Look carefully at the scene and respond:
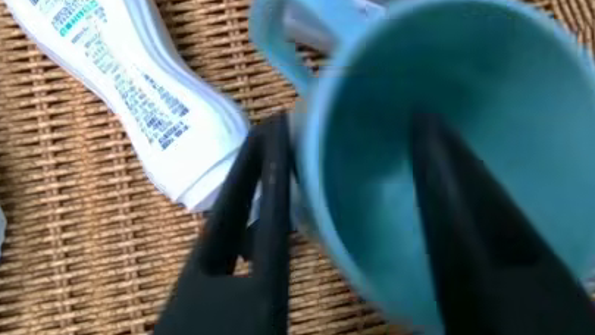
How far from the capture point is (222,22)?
0.211 m

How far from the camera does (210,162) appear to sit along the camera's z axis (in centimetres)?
16.9

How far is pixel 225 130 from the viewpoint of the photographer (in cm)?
17.0

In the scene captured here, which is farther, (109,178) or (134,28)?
(109,178)

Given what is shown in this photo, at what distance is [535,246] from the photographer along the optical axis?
7.9 cm

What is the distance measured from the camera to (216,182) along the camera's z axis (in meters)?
0.171

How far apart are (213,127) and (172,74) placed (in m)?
0.025

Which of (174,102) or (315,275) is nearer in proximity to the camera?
(174,102)

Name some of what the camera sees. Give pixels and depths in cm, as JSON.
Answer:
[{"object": "white labelled bottle", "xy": [113, 63], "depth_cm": 17.1}]

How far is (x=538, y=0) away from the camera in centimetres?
22.2

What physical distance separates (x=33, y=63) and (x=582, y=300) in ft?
0.703

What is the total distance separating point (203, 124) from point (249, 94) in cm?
4.5

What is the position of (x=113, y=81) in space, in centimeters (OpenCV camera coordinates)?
(-6.7, -3.1, 17.2)

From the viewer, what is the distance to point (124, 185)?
20.3 centimetres

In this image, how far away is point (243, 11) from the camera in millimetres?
214

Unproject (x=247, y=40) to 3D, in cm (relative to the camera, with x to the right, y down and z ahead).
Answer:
(-2.2, -5.7, 21.1)

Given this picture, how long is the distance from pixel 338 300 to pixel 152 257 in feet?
0.264

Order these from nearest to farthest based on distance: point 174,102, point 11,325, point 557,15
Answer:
point 174,102
point 11,325
point 557,15
